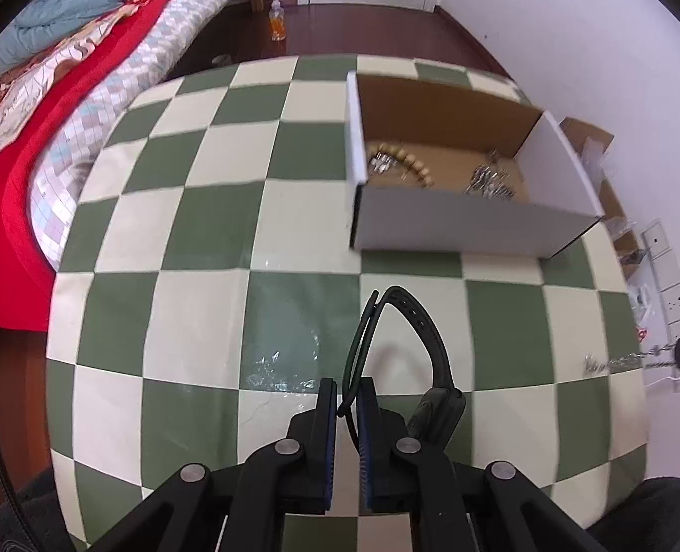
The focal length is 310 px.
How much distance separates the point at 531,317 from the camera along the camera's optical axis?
202 mm

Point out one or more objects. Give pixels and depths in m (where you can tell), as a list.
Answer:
- black wristwatch (439,362)
- beaded bracelet (407,160)
- small bottle (278,21)
- open white cardboard box (462,225): 0.185 m

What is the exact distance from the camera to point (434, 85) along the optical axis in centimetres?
20.3

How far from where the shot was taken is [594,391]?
0.584 feet

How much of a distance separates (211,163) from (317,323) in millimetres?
176

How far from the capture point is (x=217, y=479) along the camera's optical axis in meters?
0.063

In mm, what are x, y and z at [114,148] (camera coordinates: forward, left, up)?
(264, 261, 156)

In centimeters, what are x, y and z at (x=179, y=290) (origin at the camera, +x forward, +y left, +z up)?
(20.0, 11.6, -0.8)

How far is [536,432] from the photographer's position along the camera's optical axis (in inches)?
6.57

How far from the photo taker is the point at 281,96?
0.949 ft

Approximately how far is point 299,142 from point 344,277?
0.453 feet

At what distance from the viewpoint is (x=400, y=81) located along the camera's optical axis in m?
0.203

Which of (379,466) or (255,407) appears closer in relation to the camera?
(379,466)

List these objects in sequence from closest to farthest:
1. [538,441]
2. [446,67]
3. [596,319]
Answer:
[538,441]
[596,319]
[446,67]

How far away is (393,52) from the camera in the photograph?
1.158 metres

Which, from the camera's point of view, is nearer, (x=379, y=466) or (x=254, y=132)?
(x=379, y=466)

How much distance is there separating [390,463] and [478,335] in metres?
0.153

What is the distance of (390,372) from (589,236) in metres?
0.256
